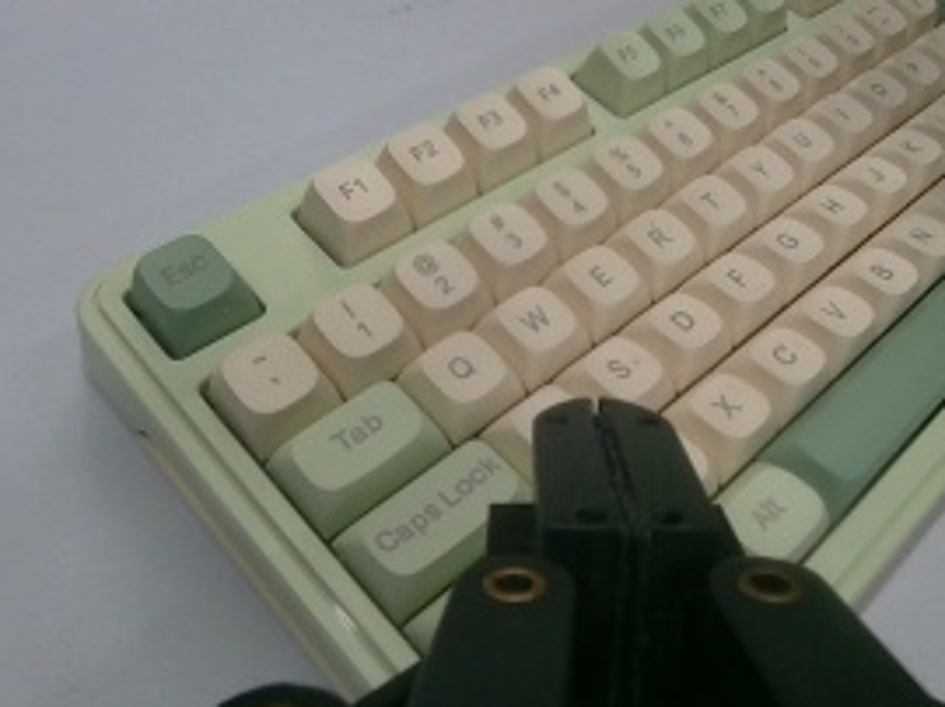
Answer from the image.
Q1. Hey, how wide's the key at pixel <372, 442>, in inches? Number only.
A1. 0.7

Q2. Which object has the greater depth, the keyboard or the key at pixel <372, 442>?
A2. keyboard

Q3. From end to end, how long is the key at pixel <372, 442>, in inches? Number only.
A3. 1.0

